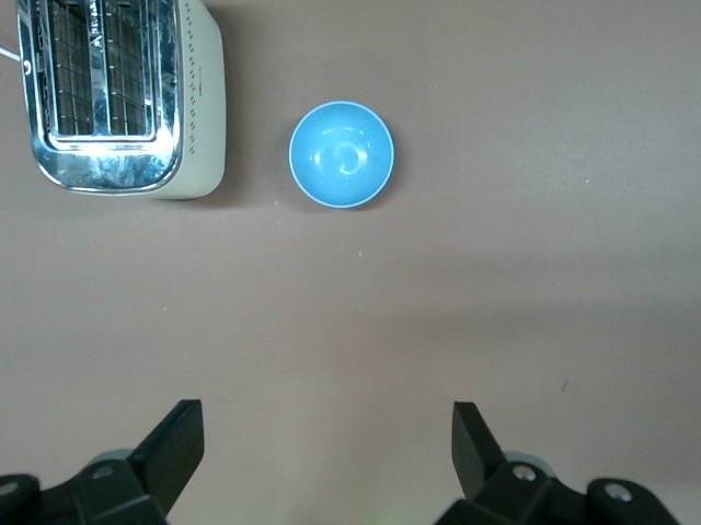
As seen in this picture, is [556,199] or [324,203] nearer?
[324,203]

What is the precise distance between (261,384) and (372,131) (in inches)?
15.82

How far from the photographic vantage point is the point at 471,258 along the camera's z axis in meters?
0.619

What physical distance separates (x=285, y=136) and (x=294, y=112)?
3.5cm

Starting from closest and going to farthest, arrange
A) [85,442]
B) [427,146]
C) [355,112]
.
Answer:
[355,112]
[427,146]
[85,442]

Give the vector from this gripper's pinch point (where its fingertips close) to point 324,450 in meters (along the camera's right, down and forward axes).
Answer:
(-0.035, 0.222, 0.491)

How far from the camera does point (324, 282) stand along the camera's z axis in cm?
62.2

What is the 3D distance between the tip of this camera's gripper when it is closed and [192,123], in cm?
39.4

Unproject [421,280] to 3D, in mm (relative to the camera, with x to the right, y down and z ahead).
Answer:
(98, 20, 622)

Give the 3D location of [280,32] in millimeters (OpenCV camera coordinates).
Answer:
(-100, -321, 575)

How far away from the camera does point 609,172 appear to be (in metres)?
0.604

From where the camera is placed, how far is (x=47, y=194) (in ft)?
1.961

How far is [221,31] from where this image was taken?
0.574 meters

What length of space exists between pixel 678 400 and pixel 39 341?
3.204 feet

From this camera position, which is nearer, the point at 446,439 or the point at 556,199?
the point at 556,199

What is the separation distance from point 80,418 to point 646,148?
0.929m

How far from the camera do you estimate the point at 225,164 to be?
23.56 inches

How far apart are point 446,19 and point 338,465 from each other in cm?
67.1

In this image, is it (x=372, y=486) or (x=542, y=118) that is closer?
(x=542, y=118)

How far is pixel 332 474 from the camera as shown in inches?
26.03

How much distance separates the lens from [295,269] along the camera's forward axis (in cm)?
61.8

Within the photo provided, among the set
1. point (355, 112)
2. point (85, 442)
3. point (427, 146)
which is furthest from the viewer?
point (85, 442)

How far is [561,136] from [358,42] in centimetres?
31.3

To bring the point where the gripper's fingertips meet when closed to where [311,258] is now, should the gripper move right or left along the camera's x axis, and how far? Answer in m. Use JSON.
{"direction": "left", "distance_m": 0.051}

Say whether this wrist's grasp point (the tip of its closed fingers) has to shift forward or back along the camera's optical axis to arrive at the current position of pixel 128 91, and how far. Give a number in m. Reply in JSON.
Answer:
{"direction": "forward", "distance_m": 0.276}

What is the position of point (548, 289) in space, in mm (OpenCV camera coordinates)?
(288, 33, 626)

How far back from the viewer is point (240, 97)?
0.587 meters
